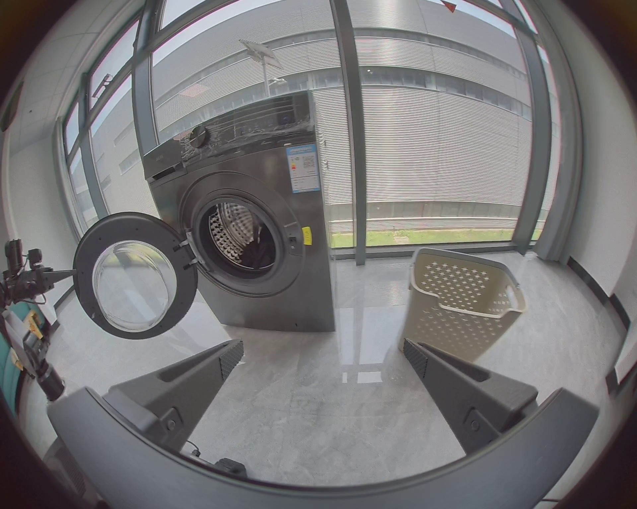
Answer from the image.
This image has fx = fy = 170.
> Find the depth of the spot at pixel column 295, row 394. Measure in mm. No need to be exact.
502
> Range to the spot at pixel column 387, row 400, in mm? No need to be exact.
444
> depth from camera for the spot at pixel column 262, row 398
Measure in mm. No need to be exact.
489
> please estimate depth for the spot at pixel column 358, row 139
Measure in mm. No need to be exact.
734
